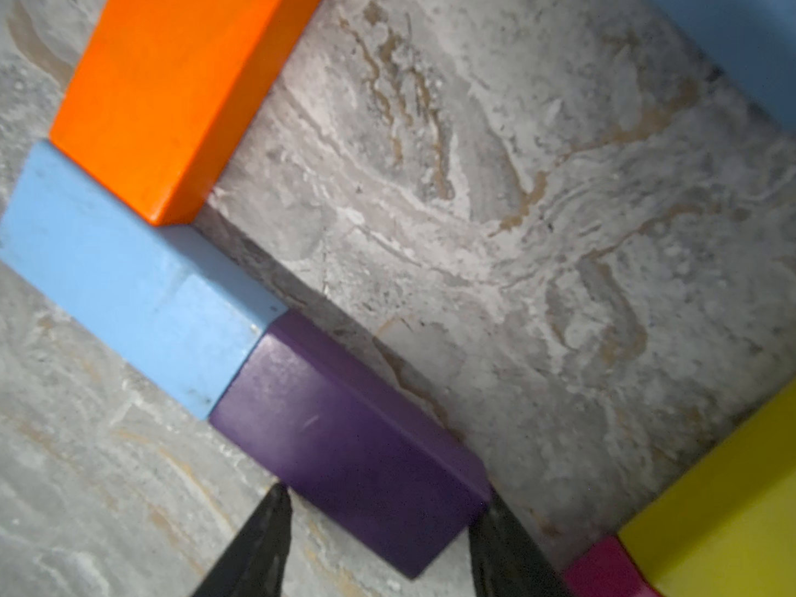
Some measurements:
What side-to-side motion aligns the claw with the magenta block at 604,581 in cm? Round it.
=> 5 to the right
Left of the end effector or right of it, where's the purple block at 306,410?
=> left
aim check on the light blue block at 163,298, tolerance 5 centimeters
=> No
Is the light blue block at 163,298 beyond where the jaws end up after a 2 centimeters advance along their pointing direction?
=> No
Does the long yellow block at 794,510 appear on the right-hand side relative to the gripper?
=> Yes
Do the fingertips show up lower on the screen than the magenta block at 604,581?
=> No
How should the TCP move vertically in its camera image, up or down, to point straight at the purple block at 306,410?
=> up
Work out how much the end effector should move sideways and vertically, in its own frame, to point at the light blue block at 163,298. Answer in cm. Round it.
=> 5 to the left and 5 up
